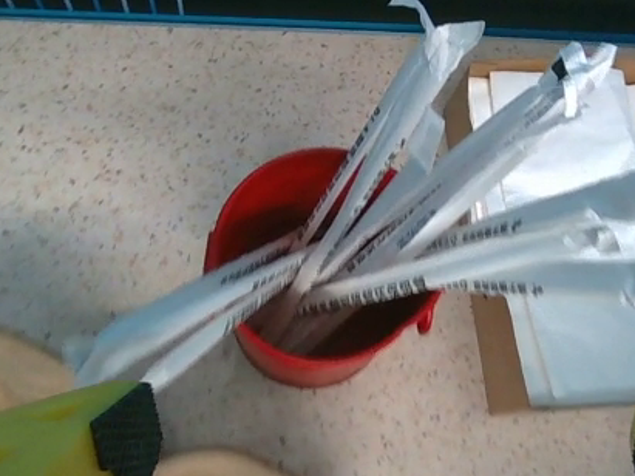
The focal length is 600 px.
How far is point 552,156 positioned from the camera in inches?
13.87

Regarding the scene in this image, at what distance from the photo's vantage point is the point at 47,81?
39.3 centimetres

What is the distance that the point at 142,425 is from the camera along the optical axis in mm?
95

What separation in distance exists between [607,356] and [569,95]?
0.189 m

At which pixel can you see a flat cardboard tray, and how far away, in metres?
(492,363), 0.338 metres

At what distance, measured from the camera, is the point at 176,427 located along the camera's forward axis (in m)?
0.335

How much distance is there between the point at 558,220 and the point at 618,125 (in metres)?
0.212

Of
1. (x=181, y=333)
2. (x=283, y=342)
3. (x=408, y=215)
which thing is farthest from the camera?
(x=283, y=342)

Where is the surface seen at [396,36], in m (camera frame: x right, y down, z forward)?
(0.058, -0.148, 0.429)

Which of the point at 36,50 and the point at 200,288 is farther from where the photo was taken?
the point at 36,50

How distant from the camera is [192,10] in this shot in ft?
1.402

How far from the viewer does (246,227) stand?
0.909 ft

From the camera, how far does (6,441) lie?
7.7cm

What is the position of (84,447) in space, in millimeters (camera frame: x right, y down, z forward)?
(-28, 26, 79)

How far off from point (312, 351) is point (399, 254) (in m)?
0.096

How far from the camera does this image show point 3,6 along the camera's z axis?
419 mm

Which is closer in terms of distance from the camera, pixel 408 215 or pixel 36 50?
pixel 408 215

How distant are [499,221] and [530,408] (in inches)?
5.14
